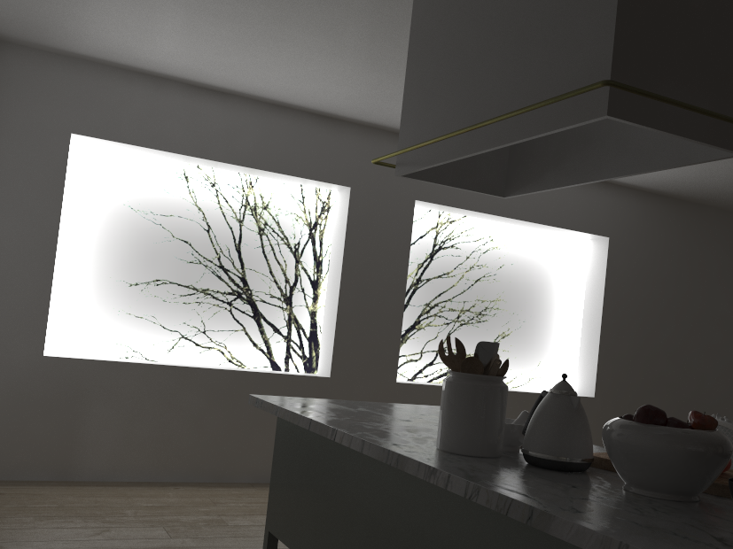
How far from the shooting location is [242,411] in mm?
4863

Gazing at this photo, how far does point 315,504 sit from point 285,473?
300 mm

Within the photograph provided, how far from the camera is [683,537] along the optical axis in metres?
1.30

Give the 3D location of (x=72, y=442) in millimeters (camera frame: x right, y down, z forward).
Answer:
(-1660, 949, 4433)

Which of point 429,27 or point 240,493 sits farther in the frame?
point 240,493

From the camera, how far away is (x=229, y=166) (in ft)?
16.3

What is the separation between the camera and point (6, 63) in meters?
4.34

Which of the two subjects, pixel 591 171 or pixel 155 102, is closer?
pixel 591 171

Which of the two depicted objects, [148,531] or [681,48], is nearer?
[681,48]

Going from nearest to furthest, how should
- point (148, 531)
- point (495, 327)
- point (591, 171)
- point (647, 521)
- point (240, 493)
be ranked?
1. point (647, 521)
2. point (591, 171)
3. point (148, 531)
4. point (240, 493)
5. point (495, 327)

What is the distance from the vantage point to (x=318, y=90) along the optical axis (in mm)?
4604

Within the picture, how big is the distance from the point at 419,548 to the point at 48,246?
3.22 m

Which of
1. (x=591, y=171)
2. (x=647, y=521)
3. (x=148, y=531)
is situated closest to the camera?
(x=647, y=521)

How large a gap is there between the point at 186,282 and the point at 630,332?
3490mm

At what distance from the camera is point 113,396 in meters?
4.54

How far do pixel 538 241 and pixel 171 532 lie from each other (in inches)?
153

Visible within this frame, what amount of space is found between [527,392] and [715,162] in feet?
6.76

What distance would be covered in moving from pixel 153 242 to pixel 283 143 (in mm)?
1040

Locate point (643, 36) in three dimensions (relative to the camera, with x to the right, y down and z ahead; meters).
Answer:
(0.56, -0.48, 1.59)

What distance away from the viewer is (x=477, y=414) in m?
1.99

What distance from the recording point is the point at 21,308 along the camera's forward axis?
14.2ft

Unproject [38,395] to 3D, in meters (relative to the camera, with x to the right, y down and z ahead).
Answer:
(-1.82, 0.67, 4.37)

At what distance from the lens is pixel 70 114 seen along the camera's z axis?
447 cm
